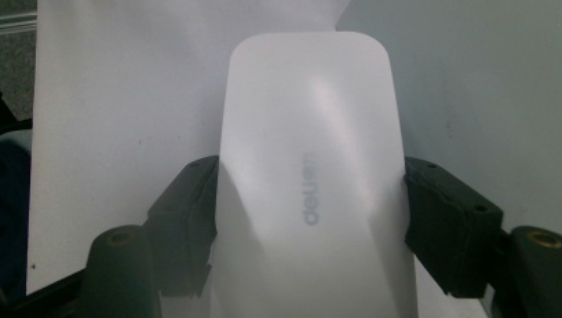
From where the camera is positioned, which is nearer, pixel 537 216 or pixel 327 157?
pixel 327 157

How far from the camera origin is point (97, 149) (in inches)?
5.82

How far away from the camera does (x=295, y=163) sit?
0.085m

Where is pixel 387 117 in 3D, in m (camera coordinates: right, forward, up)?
(0.032, 0.090, 0.012)

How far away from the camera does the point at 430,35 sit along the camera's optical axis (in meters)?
0.148

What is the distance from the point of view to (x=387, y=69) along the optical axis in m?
0.097

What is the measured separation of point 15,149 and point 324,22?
0.293 m

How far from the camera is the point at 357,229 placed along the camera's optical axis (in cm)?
7.9

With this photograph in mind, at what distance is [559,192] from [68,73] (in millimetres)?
235

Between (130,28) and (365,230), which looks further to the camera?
(130,28)

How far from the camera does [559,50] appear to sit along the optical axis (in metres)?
0.108

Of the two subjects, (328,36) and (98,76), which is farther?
(98,76)

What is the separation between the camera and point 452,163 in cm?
14.1

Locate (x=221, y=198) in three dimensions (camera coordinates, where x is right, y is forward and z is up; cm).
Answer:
(-1.7, 8.4, -1.1)

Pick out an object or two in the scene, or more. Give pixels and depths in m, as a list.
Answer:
- mouse (307, 193): 0.082 m

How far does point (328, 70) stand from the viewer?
3.83 inches

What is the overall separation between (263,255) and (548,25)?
132 millimetres

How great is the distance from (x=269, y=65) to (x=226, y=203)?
48 millimetres
